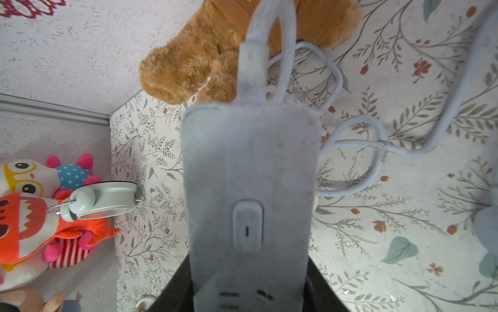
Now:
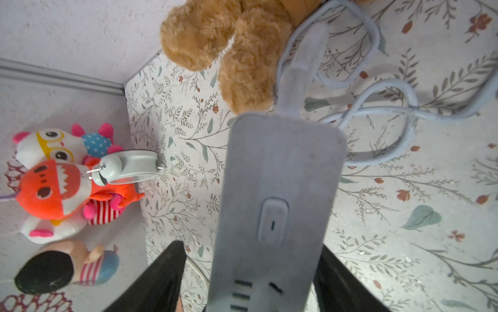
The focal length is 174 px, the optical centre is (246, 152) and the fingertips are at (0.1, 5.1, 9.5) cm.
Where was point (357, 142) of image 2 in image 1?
[331, 172]
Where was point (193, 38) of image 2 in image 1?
[171, 75]
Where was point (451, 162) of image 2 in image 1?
[418, 191]
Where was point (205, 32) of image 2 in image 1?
[183, 70]
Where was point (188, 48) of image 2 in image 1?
[166, 84]
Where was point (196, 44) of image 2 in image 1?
[174, 80]
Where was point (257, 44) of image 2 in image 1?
[230, 82]
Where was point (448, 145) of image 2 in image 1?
[413, 175]
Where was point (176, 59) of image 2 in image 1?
[154, 94]
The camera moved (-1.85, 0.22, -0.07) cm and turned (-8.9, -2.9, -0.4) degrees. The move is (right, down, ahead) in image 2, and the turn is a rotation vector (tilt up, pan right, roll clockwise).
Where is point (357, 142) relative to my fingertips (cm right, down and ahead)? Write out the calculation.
Match in image 1: (331, 172)
Lens distortion: small
Without the rotation = (331, 172) rotated by (8.9, 2.9, 0.4) degrees = (342, 146)
Parallax in x = 342 - 357 = -15 px
Pixels from centre = 342 - 246 = 96 px
Depth = (focal length * move right - pixels from centre * move ahead) / parallax = (174 * (-1.85) - 96 * (-0.07)) / (-15) = (-321.9 - (-6.72)) / (-15) = -315.18 / (-15) = 21.0 cm
Right of the camera = (x - centre x) * depth / focal length = (357 - 246) * 21.0 / 174 = 13.4 cm
Down from the camera = (y - centre y) * depth / focal length = (142 - 152) * 21.0 / 174 = -1.2 cm
From the fingertips = (right, down, depth) - fingertips = (13.4, -1.2, 21.0) - (0.1, 5.1, 9.5) = (13.3, -6.3, 11.5) cm
Would closing now pinch that exact spot? no
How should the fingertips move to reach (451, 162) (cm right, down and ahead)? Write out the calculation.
Match in image 1: (418, 191)
Lens distortion: small
Without the rotation = (418, 191) rotated by (8.9, 2.9, 0.4) degrees = (432, 166)
Parallax in x = 432 - 451 = -19 px
Pixels from centre = 432 - 246 = 186 px
Depth = (focal length * move right - pixels from centre * move ahead) / parallax = (174 * (-1.85) - 186 * (-0.07)) / (-19) = (-321.9 - (-13.02)) / (-19) = -308.88 / (-19) = 16.3 cm
Right of the camera = (x - centre x) * depth / focal length = (451 - 246) * 16.3 / 174 = 19.2 cm
Down from the camera = (y - centre y) * depth / focal length = (162 - 152) * 16.3 / 174 = 0.9 cm
From the fingertips = (right, down, depth) - fingertips = (19.2, 0.9, 16.3) - (0.1, 5.1, 9.5) = (19.1, -4.2, 6.8) cm
Would closing now pinch that exact spot? no
